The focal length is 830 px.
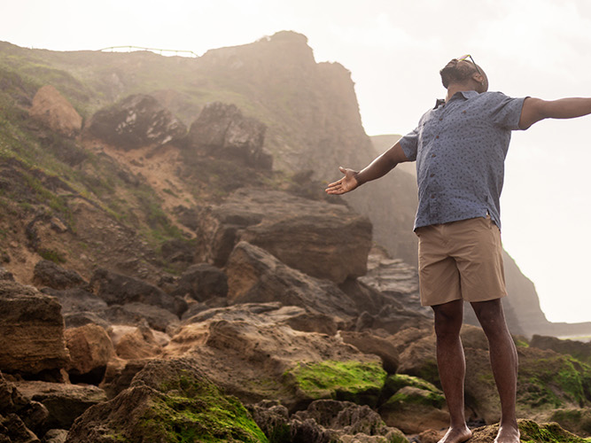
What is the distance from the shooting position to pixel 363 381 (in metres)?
6.31

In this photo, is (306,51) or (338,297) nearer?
(338,297)

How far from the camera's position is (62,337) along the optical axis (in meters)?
5.73

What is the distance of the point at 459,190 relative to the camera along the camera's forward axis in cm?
317

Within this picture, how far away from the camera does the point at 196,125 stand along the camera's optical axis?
117 feet

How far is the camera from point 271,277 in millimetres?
18121

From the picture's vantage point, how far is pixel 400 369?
7.77 m

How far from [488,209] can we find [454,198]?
0.14 meters

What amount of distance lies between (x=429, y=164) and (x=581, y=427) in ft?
10.2

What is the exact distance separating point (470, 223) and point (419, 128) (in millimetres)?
652

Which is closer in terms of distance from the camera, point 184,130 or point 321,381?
point 321,381

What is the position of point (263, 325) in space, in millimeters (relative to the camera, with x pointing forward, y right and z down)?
(7386, -239, 900)

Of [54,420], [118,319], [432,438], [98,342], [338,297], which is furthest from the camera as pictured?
[338,297]

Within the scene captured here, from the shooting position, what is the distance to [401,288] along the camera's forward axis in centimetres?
2638

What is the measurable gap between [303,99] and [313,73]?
4.17 metres

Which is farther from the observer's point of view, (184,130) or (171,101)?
(171,101)

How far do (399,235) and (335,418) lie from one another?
45376 millimetres

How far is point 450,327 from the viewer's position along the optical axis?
330cm

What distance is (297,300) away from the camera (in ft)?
57.0

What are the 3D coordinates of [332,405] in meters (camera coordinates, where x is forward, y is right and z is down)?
(5.03, 0.24, 1.10)

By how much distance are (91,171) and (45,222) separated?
733 cm

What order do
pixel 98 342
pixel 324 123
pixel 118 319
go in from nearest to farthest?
pixel 98 342 → pixel 118 319 → pixel 324 123

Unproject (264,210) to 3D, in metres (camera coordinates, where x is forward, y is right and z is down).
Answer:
(24.52, -0.77, -0.32)
